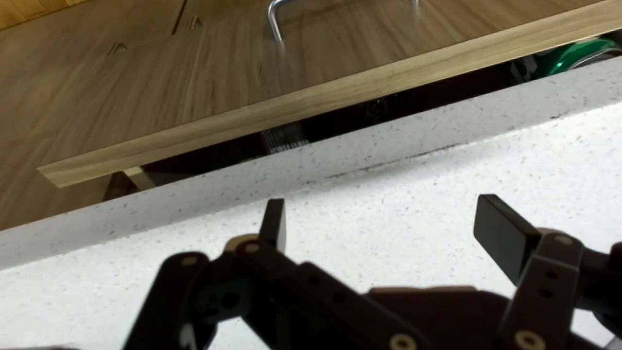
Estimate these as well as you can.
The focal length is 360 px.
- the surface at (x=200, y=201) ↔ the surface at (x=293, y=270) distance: 0.133m
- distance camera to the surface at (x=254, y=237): 0.124m
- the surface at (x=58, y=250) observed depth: 0.213m
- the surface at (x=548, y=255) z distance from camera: 0.108m
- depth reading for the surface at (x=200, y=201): 0.214m
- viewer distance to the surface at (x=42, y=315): 0.252m
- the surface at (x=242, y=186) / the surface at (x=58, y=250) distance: 0.116m
